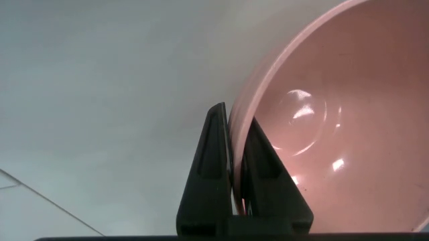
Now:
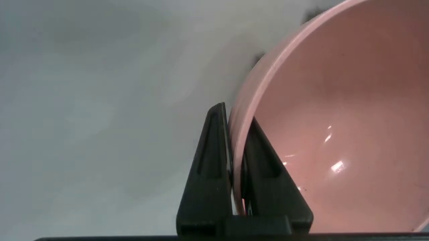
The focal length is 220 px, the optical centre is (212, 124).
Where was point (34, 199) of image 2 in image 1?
[192, 117]
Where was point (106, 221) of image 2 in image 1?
hidden
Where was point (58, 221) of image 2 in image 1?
[189, 143]
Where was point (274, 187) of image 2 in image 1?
on the gripper
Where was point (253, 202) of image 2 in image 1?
on the gripper
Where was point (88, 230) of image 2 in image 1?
hidden
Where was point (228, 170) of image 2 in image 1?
on the gripper
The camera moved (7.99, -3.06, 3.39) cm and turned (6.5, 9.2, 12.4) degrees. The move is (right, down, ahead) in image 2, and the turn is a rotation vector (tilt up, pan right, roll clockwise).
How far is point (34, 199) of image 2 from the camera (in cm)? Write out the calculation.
Same point in image 1: (192, 117)
Lens distortion: small
Without the rotation = (192, 117) rotated by (-6.5, -9.2, -12.4) degrees = (157, 151)
Shift in x = 157 − 34 = 123 px
Pixels from centre = 157 − 212 = -55 px
Depth = (focal length × move right − pixels from centre × move ahead) / shift = (220 × 7.99 − (-55) × 3.39) / 123 = (1757.8 − (-186.45)) / 123 = 1944.25 / 123 = 15.8 cm
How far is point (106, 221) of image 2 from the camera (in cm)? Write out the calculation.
Same point in image 1: hidden, so can't triangulate
Estimated depth ≈ 22.7 cm
